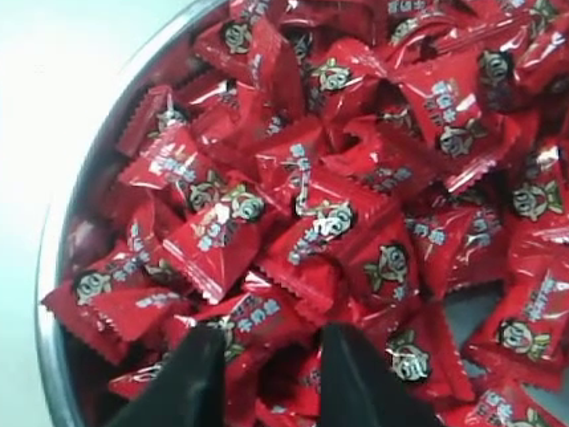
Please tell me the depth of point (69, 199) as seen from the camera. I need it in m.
0.223 m or so.
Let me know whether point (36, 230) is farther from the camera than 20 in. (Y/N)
N
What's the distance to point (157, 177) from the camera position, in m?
Around 0.222 m.
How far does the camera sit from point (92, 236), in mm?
About 228 mm from the camera.
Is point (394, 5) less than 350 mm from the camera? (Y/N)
Y
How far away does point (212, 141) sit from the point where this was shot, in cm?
Approximately 22.7 cm.
